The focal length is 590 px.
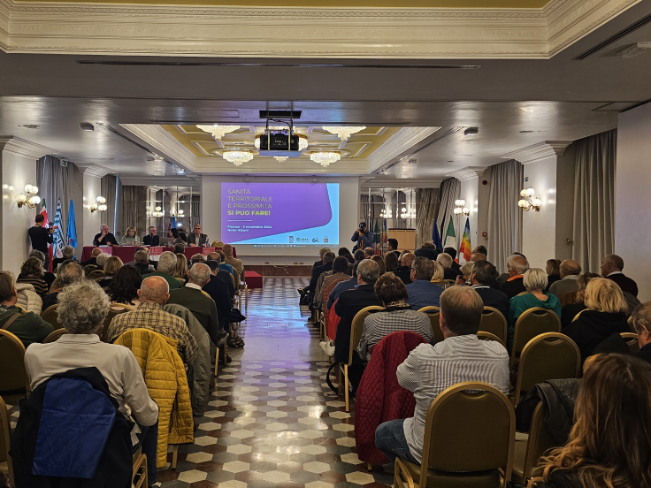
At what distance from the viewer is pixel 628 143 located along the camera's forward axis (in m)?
7.86

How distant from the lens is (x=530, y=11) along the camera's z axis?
542cm

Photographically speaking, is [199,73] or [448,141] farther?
[448,141]

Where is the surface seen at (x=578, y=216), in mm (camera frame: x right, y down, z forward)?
(4854, -537, 11703)

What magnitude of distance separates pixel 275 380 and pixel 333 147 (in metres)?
9.82

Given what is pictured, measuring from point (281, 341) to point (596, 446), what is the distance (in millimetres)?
6525

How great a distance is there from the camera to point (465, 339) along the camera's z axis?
2.71 meters

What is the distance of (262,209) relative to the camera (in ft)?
60.6

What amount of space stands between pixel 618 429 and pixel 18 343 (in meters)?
3.07

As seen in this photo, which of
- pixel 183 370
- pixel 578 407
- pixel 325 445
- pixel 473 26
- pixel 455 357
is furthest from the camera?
pixel 473 26

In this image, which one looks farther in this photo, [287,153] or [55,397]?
[287,153]

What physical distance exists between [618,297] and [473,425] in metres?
2.01

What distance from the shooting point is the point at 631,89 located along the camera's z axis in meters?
6.85

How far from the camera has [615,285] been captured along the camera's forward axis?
13.1 ft

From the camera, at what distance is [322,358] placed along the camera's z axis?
6884 mm

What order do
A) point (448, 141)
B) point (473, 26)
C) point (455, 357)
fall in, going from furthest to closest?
point (448, 141) > point (473, 26) > point (455, 357)

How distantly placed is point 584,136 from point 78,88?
27.6ft

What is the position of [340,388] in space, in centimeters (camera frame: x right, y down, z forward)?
(13, 130, 531)

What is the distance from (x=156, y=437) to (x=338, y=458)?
1.47m

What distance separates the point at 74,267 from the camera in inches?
203

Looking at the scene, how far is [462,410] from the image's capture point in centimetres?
244

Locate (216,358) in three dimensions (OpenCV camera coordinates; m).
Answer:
(-1.05, 1.10, 5.59)

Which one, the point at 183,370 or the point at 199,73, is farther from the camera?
the point at 199,73
